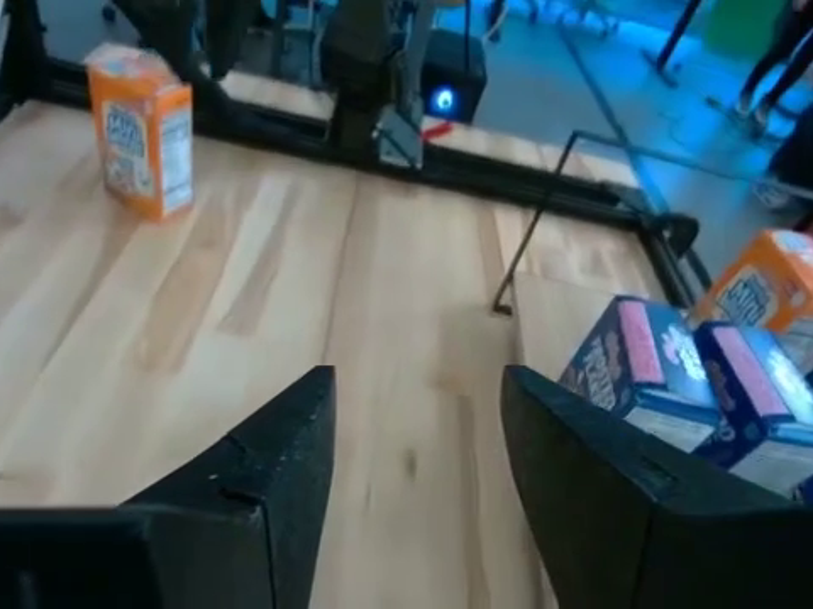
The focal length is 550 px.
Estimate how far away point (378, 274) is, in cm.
51.7
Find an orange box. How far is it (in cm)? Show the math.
Location: (139, 95)
Opposite edges: (134, 49), (157, 218)
Span in the image = sqrt((157 - 134)^2 + (218 - 49)^2) = 171 px
True span: about 14.5 cm
Depth = focal length * true span / span in the image = 550 * 14.5 / 171 = 46.6 cm
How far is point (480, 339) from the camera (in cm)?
48.2
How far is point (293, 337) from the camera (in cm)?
44.0
